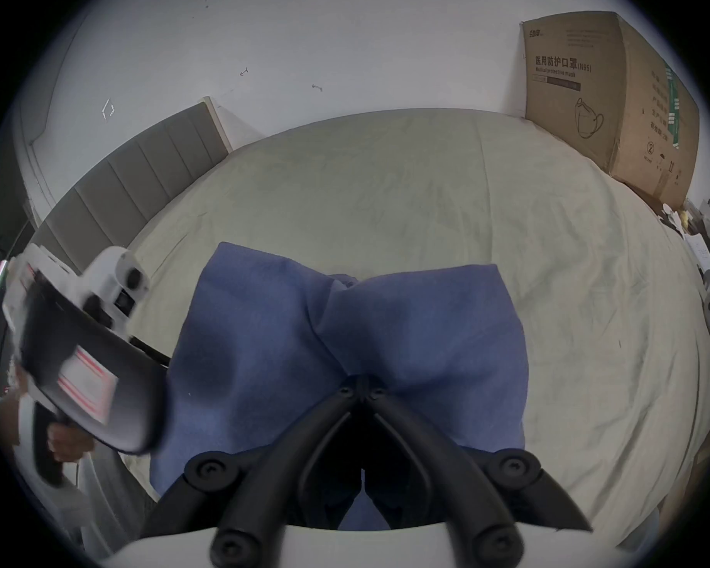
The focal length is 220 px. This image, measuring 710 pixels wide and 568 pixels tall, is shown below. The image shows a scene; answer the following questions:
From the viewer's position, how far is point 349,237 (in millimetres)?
205

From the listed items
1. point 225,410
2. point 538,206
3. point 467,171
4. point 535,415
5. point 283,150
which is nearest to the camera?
point 535,415

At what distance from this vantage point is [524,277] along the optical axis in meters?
0.14

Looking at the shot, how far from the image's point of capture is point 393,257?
0.18m

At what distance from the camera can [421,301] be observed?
11.1cm

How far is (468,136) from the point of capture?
368mm

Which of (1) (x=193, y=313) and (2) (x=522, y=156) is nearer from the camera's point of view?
(1) (x=193, y=313)

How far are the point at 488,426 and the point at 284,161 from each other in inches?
21.84

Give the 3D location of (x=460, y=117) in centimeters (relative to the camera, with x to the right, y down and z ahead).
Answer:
(33.1, -53.1, 51.4)

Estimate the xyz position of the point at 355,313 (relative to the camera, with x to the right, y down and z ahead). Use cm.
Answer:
(0.0, 1.6, 11.6)

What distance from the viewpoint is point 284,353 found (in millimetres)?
121

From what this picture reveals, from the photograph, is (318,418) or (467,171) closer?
(318,418)

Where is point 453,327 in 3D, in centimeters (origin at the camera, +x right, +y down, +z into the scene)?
(5.0, 2.2, 10.3)

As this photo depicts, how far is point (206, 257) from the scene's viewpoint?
0.25 meters

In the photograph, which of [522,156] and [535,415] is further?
[522,156]

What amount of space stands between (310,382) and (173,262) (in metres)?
0.32

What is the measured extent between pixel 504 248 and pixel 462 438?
0.502ft

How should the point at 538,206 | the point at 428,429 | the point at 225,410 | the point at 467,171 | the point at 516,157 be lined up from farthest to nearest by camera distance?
the point at 516,157 > the point at 467,171 > the point at 538,206 > the point at 225,410 > the point at 428,429

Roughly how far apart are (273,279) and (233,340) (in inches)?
1.88

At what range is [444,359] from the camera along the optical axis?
99mm

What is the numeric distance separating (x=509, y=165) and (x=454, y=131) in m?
0.22

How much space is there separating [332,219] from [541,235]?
0.719 ft

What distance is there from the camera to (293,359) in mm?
120
